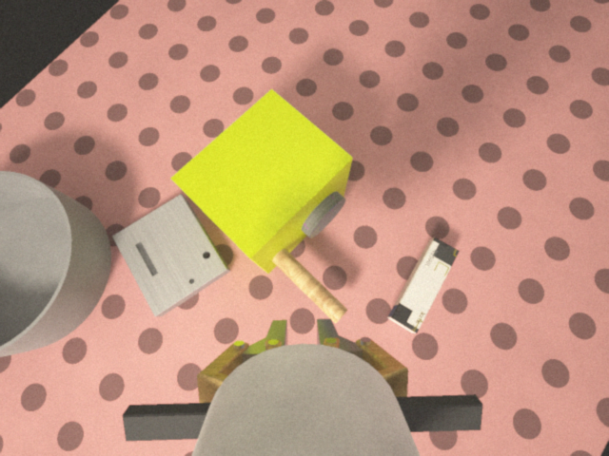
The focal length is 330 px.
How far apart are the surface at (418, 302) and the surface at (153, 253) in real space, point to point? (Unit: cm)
22.1
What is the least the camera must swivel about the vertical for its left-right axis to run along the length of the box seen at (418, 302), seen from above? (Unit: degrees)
58
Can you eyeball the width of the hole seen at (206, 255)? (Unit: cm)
0.7
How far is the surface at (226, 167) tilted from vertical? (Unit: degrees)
90
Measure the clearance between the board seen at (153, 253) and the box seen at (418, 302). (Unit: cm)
13.8
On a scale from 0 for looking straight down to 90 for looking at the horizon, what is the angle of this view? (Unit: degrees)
15
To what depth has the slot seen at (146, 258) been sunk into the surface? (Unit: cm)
0.5
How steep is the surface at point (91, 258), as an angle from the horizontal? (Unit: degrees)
88
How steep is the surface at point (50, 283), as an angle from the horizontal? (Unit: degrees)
0
